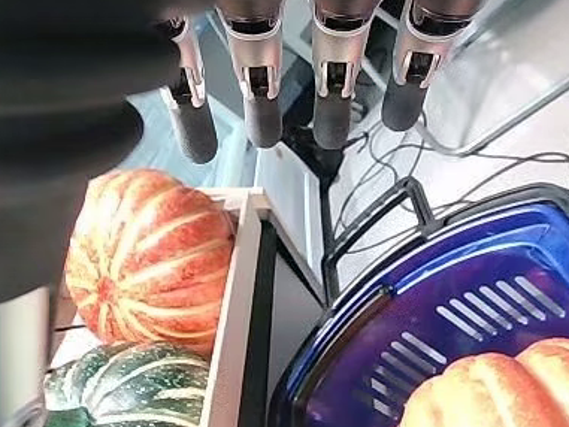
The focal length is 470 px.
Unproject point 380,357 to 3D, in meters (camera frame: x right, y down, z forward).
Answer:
(0.101, 0.152, 0.484)

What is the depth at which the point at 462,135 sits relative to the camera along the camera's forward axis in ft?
4.532

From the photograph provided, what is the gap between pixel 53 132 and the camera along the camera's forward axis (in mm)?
66

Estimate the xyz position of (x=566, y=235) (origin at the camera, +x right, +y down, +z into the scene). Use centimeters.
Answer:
(21.2, 1.7, 35.1)

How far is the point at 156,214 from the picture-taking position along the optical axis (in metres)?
0.509

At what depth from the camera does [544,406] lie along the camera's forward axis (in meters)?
0.344

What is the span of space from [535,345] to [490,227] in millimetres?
113

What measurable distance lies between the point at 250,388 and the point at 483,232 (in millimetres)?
253

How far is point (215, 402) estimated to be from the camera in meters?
0.377

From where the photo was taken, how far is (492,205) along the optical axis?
40.2cm

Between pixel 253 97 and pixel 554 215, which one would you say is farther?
pixel 554 215

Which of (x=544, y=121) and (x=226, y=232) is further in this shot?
(x=544, y=121)

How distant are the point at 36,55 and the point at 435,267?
1.365ft

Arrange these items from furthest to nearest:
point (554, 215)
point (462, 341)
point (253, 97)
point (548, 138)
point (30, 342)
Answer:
point (548, 138), point (462, 341), point (554, 215), point (253, 97), point (30, 342)

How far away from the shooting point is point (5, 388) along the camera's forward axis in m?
0.081

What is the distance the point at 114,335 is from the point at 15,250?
1.650 ft

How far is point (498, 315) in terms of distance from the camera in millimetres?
429

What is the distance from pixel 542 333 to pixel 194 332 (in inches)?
13.61

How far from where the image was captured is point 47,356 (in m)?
0.092

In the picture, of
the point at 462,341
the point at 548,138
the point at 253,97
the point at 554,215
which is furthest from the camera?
the point at 548,138

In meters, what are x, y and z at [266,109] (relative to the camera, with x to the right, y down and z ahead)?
(-0.006, -0.036, 0.173)

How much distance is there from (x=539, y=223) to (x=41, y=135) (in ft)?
1.268

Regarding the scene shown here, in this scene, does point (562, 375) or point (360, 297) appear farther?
point (360, 297)
